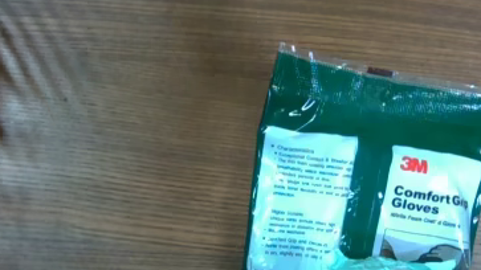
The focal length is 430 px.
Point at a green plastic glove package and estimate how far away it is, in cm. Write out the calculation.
Position in the image: (376, 135)
Edges: (250, 213), (471, 257)
Size in the image = √((471 − 250)² + (257 − 213)²) = 225 px
Physical size ≈ 12.8 cm
Distance from the camera = focal length × physical size / size in the image = 430 × 12.8 / 225 = 24.5 cm
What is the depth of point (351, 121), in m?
0.233
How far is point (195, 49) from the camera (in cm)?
24.5
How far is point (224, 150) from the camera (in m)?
0.244
